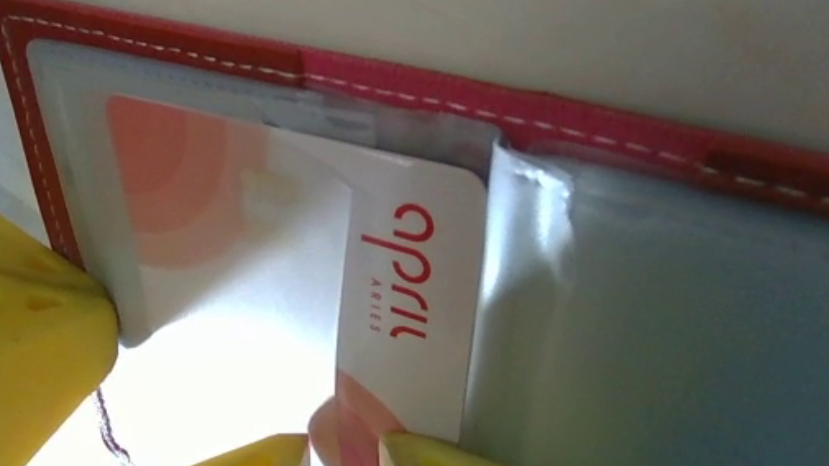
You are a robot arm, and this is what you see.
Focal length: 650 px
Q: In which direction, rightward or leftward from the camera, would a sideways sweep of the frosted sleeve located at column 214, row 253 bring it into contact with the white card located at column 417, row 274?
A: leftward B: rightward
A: B: rightward
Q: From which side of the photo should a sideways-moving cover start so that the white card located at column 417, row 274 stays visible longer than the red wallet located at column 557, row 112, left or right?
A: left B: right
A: B: right
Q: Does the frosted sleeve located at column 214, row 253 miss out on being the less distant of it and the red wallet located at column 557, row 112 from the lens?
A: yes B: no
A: A: yes
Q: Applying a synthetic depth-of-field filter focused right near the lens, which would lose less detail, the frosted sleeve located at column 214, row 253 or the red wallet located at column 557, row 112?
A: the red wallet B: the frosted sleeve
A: A: the red wallet
